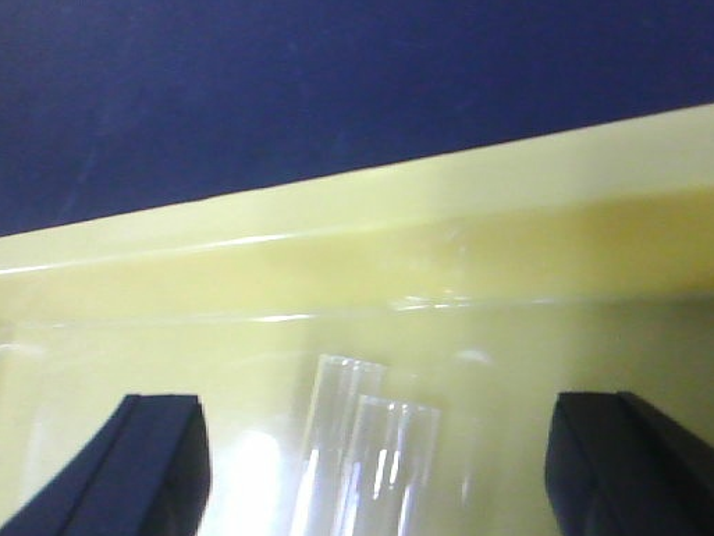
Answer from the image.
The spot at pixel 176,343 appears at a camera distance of two hundred eighteen millimetres.
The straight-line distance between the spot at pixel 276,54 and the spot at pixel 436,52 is sixty-eight millimetres.
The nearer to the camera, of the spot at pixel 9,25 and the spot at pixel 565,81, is the spot at pixel 565,81.
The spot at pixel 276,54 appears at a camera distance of two hundred thirty-seven millimetres.
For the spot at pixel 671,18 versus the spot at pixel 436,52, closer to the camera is the spot at pixel 671,18.
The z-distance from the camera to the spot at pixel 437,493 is one hundred fifty-five millimetres.
